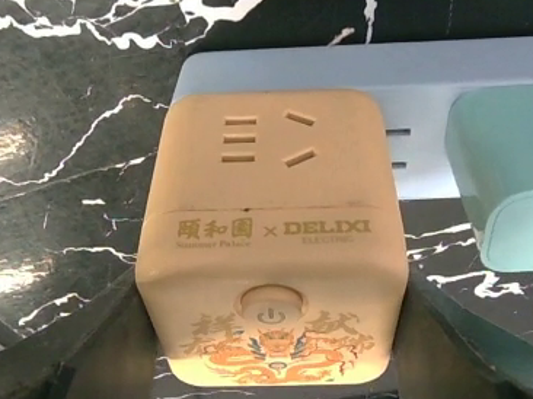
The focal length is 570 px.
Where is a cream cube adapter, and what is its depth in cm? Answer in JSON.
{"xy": [273, 261], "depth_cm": 11.2}
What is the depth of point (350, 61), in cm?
16.2
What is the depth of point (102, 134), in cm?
19.9
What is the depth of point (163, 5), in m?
0.165
